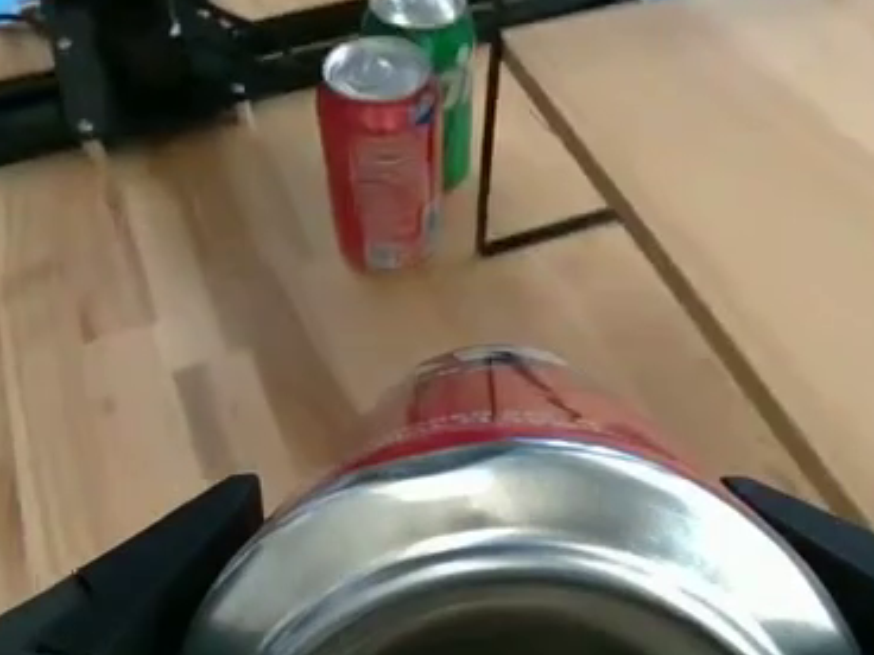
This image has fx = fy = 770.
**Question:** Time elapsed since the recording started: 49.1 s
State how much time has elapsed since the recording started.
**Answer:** 49.1 s have elapsed since the recording started.

**Question:** Quick question, how long is the red can at (378, 150)?
**Answer:** That's around 12.7 cm.

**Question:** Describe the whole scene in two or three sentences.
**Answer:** A gripper with black fingers holds a red can close to the camera, with its silvery metal end facing the viewer. Beyond it, a red can and a green can stand close together on a light wooden surface. A thin black frame is beside them, and a dark rail runs along the back.

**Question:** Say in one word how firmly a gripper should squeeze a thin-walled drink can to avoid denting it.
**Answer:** Gently

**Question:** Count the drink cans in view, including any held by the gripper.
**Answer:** Three cans

**Question:** Quick check: width of the red can at (378, 150)?
**Answer:** Approximately 6.2 cm.

